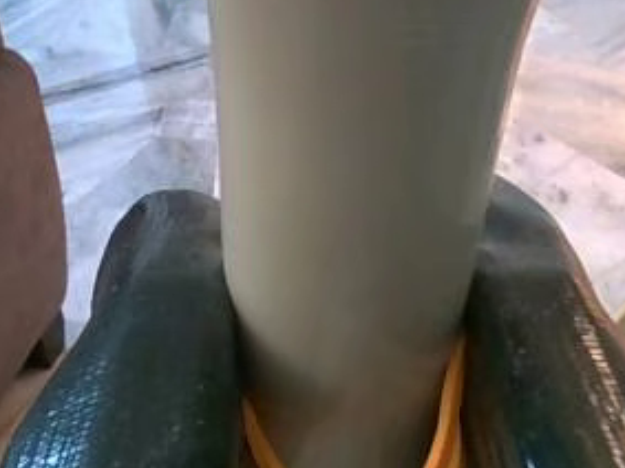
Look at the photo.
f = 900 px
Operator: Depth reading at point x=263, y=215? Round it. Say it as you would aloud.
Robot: seven centimetres
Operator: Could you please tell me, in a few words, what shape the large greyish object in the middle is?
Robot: a cylinder
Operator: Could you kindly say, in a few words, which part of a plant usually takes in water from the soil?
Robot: the roots
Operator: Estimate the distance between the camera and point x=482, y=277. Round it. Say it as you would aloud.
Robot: eight centimetres
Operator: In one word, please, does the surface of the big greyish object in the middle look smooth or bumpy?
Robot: smooth
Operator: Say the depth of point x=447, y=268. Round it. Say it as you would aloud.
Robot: seven centimetres
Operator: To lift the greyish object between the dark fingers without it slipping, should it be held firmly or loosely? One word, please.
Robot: firmly
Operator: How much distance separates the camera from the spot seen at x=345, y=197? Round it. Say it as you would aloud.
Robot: six centimetres
